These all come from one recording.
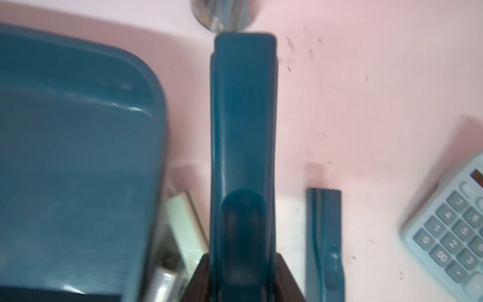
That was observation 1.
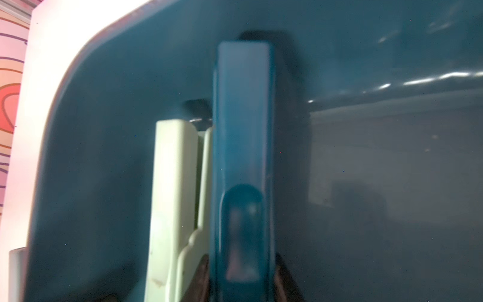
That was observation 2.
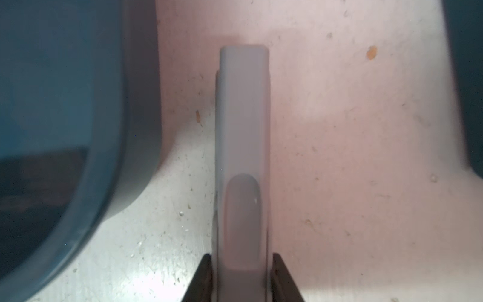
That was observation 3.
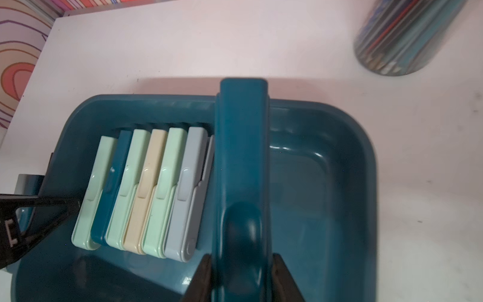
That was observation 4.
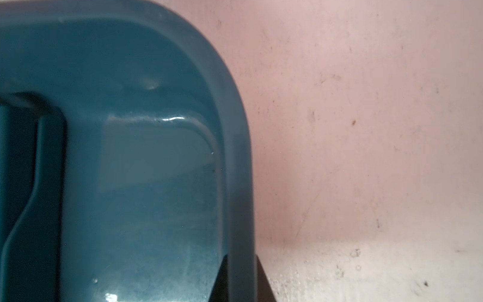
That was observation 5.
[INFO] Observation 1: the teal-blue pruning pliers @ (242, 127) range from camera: 2.7 inches
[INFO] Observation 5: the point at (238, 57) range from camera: 5.2 inches
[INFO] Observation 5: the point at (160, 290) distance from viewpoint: 5.2 inches
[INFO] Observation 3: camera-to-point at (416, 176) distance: 4.5 inches
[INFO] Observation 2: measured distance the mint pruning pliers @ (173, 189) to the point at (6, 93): 18.9 inches
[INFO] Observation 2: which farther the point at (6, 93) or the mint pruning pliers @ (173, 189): The point at (6, 93)
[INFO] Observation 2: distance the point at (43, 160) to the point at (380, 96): 6.5 inches
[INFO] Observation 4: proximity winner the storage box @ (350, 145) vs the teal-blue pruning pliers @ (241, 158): The teal-blue pruning pliers
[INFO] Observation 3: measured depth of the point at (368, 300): 4.5 inches
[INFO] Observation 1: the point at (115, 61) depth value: 6.2 inches
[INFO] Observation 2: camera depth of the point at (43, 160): 3.9 inches
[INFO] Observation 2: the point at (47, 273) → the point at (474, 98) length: 8.5 inches
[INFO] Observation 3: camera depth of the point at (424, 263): 4.5 inches
